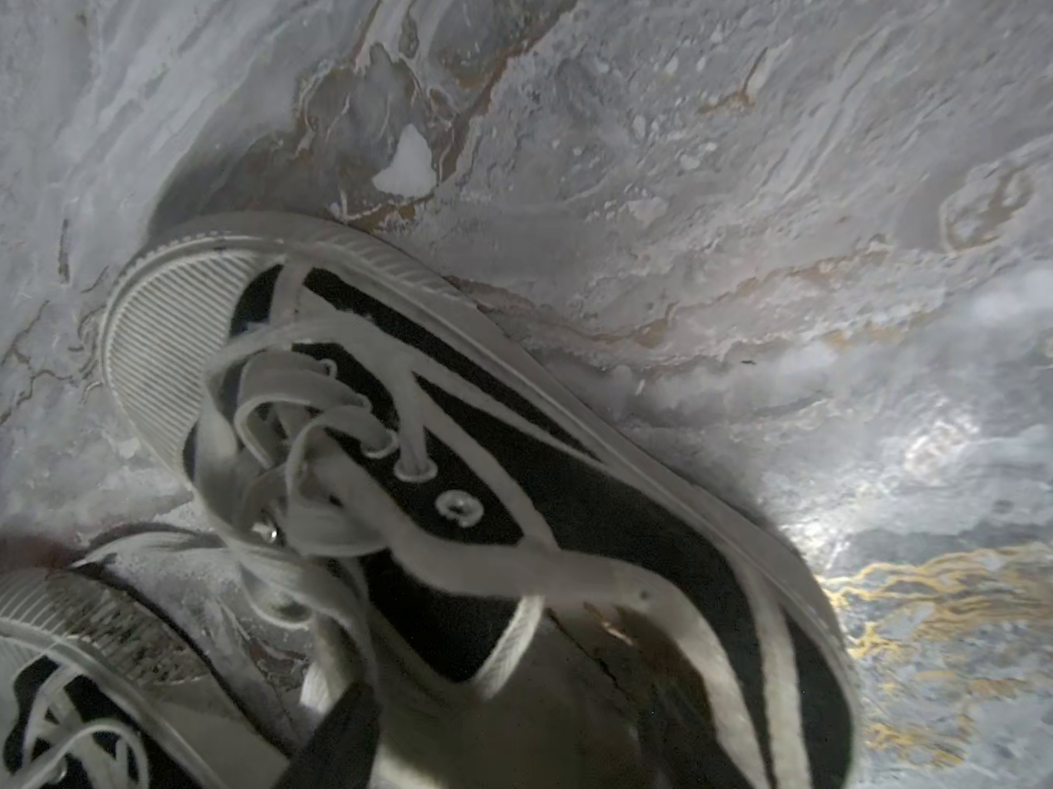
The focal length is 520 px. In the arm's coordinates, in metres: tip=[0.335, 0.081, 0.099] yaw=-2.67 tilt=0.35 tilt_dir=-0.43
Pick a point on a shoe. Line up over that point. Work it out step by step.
Shoe: at (139, 764)
Spot straight below the gripper: (573, 525)
Offset right in the image ≈ -0.146 m
Offset up in the image ≈ -0.078 m
Image right, in the arm's axes = (cos(yaw), sin(yaw)) = (cos(-2.67), sin(-2.67)) = (-0.891, -0.454)
Image up, in the arm's axes = (-sin(yaw), cos(yaw)) = (0.454, -0.891)
Move = offset right * image right + offset up * image up = -0.146 * (-0.891, -0.454) + (-0.078) * (0.454, -0.891) = (0.095, 0.136) m
Goal = tip + move = (0.335, 0.081) + (0.095, 0.136) = (0.430, 0.217) m
Length of the move = sqrt(0.095^2 + 0.136^2) = 0.166 m
Already lined up (within 0.02 m)? 0.166 >= 0.02, so no
